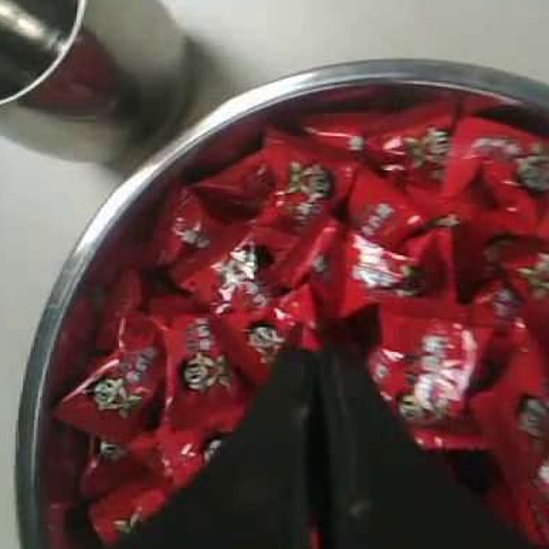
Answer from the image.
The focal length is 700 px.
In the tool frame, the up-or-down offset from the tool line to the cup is 0.043 metres up.
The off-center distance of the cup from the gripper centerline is 0.100 metres to the left.
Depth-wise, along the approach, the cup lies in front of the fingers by 0.152 metres.
